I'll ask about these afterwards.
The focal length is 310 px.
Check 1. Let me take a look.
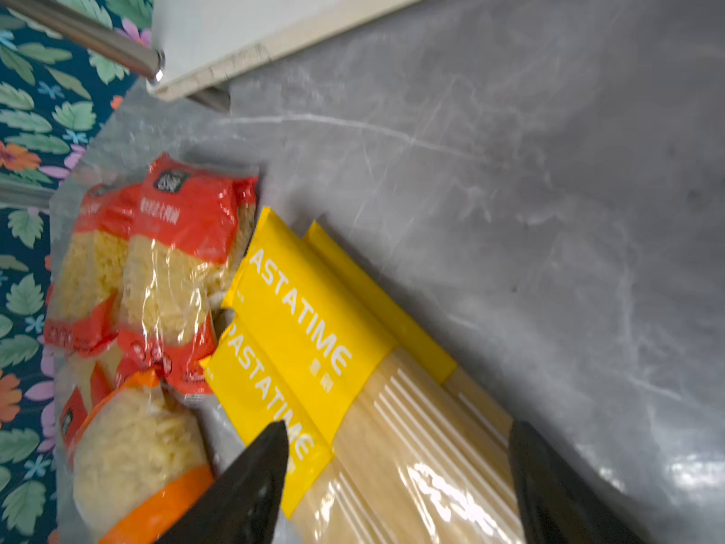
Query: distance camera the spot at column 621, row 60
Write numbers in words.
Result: One hundred forty-three millimetres
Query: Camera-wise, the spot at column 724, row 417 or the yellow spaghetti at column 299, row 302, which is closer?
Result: The spot at column 724, row 417
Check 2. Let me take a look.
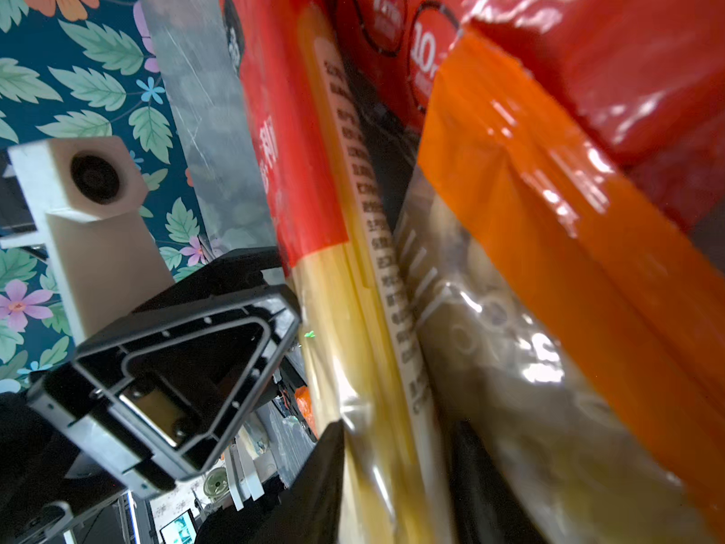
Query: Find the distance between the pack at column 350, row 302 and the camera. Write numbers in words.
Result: Eighty millimetres
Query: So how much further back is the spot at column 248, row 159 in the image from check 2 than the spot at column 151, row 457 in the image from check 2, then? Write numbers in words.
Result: One hundred thirty-four millimetres
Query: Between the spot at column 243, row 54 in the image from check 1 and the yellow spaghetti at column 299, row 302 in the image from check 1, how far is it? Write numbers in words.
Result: One hundred seventy-six millimetres
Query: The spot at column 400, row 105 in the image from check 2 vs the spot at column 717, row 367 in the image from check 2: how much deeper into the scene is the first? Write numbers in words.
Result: Forty millimetres
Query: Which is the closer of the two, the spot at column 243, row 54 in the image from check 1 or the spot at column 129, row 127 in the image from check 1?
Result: The spot at column 243, row 54 in the image from check 1
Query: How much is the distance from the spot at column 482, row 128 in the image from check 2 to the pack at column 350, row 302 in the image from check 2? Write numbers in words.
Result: Fifty millimetres
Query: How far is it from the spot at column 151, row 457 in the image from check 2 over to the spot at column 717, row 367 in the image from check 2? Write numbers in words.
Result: One hundred seventy-eight millimetres
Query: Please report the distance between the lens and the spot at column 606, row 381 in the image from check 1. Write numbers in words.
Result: One hundred forty-four millimetres
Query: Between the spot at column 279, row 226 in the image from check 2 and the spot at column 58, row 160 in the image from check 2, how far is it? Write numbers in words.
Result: One hundred two millimetres
